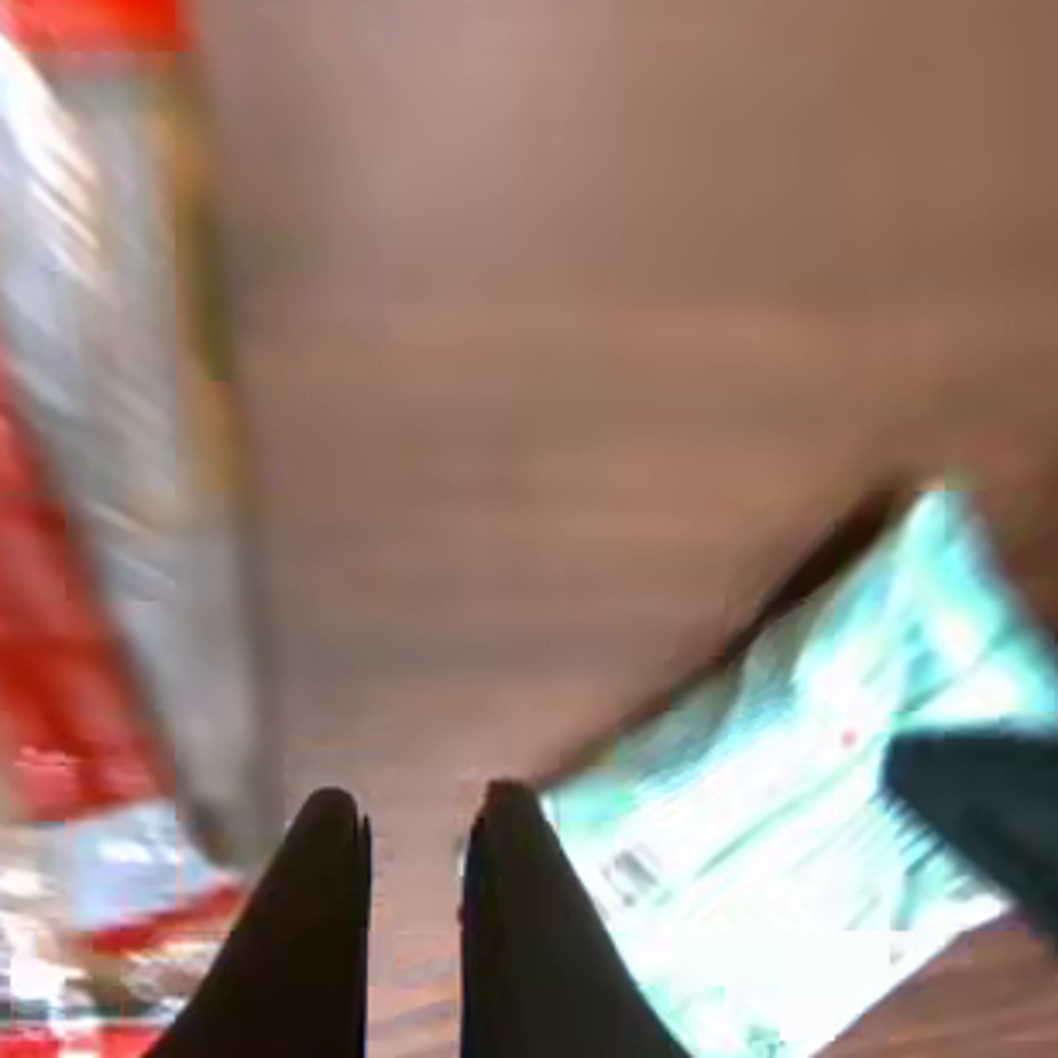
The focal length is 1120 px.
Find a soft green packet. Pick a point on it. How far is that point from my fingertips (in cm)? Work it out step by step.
Where the fingertips would meet: pixel (388, 847), depth ≈ 9.5 cm
Soft green packet: pixel (781, 894), depth ≈ 23.7 cm
Ahead = object depth - fingertip depth = 23.7 - 9.5 = 14.2 cm
Right of the fingertips ≈ 8.3 cm
Down from the fingertips ≈ 6.1 cm
Distance = sqrt(ahead^2 + right^2 + down^2) = sqrt(14.2^2 + 8.3^2 + 6.1^2) = 17.5 cm
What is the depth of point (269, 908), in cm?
7.2
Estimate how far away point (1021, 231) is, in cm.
23.5
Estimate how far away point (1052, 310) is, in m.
0.24
